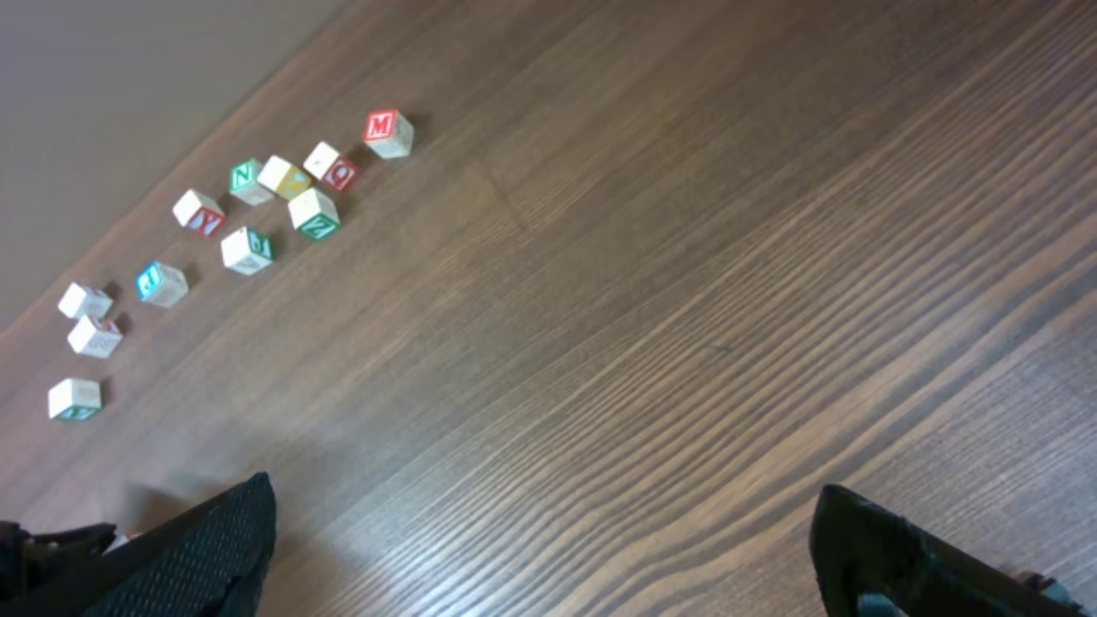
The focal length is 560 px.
Wiping the photo from its right edge toward its left edge, which gets reached sooner, the pale wooden cube at (86, 300) or the numbered block at (389, 131)?
(A) the numbered block (B) the pale wooden cube
A

Which is nearer the right edge of the frame, the pale wooden cube at (86, 300) or the numbered block at (389, 131)?
(A) the numbered block (B) the pale wooden cube
A

